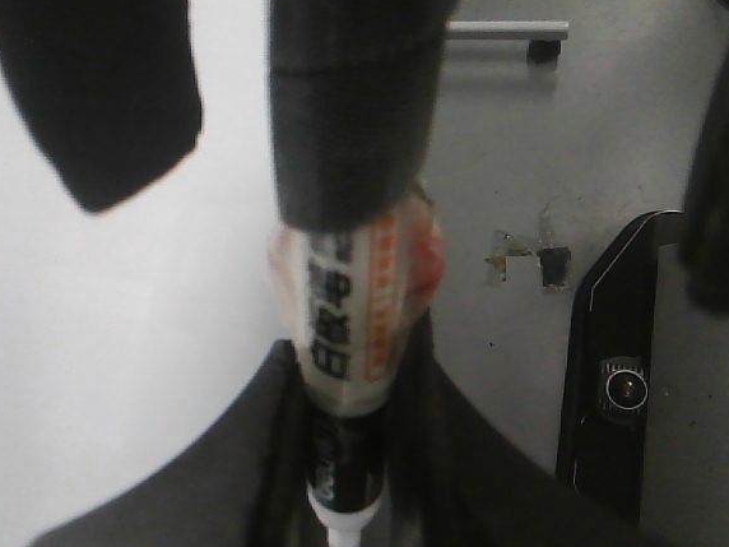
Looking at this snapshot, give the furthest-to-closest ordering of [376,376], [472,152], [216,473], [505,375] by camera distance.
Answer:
[472,152] → [505,375] → [376,376] → [216,473]

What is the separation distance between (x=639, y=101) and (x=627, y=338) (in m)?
0.440

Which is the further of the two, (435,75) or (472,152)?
(472,152)

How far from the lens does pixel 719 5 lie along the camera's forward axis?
1.048 meters

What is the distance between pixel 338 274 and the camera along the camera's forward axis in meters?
0.088

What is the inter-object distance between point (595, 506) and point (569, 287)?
99.8 cm

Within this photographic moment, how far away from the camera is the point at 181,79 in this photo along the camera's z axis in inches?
3.52

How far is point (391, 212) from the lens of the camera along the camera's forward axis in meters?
0.084

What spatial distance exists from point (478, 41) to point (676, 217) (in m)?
0.509

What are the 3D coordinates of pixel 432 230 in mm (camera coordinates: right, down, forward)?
(10, -7, 96)

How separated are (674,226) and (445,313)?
37.9 cm

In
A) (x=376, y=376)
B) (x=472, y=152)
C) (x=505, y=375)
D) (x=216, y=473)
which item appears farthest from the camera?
(x=472, y=152)

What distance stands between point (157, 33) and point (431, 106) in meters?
0.037

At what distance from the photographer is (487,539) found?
0.203 ft

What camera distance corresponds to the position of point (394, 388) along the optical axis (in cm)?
10.2

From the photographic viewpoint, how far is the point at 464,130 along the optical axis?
3.666ft

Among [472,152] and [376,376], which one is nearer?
[376,376]

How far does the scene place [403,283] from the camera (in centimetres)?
9.3

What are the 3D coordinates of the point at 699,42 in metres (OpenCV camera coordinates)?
(0.557, -0.385, 1.045)

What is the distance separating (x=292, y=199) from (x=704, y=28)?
119.2cm

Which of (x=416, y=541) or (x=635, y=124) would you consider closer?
(x=416, y=541)

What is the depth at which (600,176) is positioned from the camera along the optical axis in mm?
1042

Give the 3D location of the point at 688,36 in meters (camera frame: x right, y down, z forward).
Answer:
(0.544, -0.398, 1.052)
